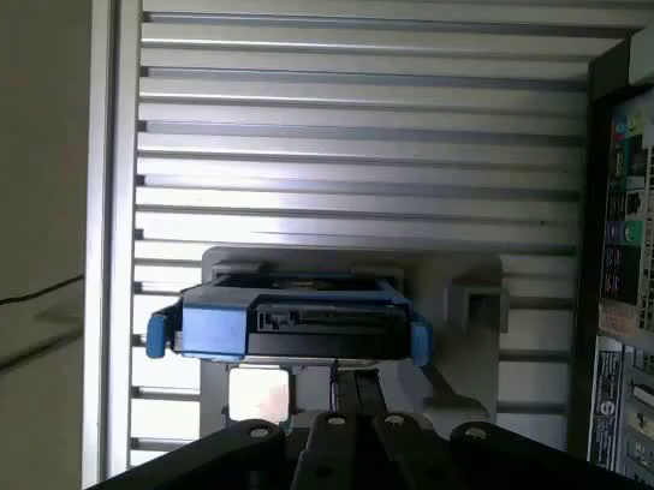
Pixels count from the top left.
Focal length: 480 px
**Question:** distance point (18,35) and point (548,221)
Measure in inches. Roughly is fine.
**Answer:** Approximately 51in.

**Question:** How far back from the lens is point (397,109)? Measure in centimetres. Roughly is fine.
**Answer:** Approximately 35cm.

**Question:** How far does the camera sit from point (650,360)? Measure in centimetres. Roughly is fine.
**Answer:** Approximately 28cm.

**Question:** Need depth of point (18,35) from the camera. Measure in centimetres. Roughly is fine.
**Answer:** Approximately 113cm.

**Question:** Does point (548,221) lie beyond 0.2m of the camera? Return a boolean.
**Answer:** True

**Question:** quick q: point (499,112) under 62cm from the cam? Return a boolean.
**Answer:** True

